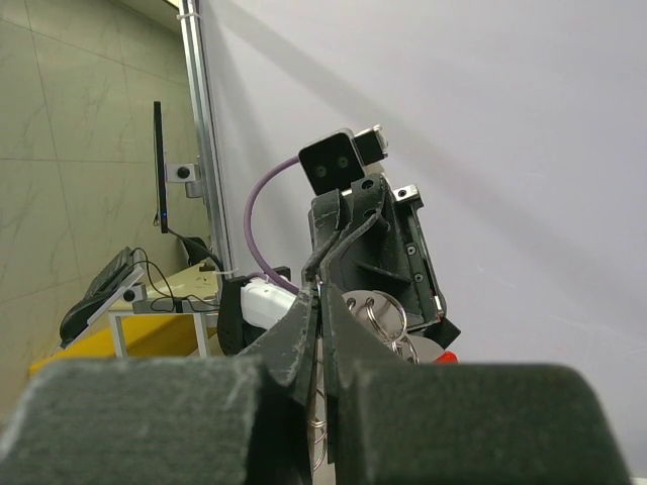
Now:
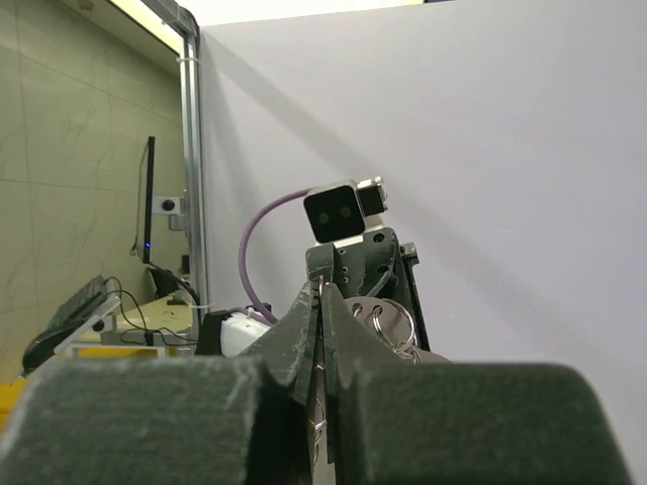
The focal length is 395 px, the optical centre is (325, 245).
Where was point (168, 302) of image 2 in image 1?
[200, 269]
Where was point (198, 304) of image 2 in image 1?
[222, 270]
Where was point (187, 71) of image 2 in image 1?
[188, 27]
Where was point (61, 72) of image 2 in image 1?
[73, 45]
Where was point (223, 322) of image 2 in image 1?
[242, 288]
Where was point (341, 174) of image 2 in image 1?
[357, 126]
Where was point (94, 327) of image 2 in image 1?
[125, 297]
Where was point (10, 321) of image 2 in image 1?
[58, 294]
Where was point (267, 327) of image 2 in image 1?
[286, 291]
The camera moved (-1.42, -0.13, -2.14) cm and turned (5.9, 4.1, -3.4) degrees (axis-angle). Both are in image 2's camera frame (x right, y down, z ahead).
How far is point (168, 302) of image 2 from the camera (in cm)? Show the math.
In image 1: (200, 269)
Lens distortion: small
With the camera's turn undone = (200, 269) rotated by (-5.9, -4.1, 3.4) degrees = (164, 303)
Disparity in x = 164 - 168 = -4 px, too small to triangulate
Estimated depth ~ 268.7 cm
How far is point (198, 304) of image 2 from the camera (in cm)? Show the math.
In image 1: (222, 270)
Lens distortion: small
With the camera's turn undone = (222, 270) rotated by (-5.9, -4.1, 3.4) degrees = (187, 305)
Disparity in x = 187 - 198 = -11 px
Pixels from centre = 187 - 325 = -138 px
Depth = (focal length * move right - pixels from centre * move ahead) / disparity = (395 * (-1.42) - (-138) * (-2.14)) / (-11) = (-560.9 - 295.32) / (-11) = -856.22 / (-11) = 77.8 cm
